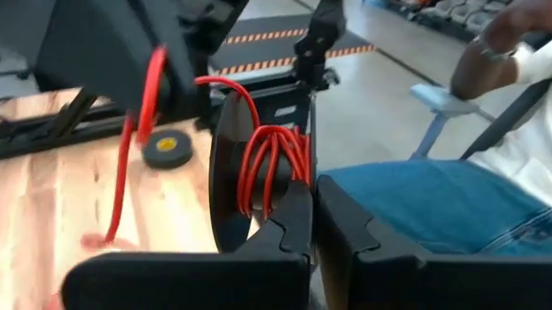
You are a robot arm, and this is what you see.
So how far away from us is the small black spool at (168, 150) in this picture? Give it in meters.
about 0.473 meters
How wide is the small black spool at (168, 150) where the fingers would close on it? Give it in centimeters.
about 7.3 centimeters
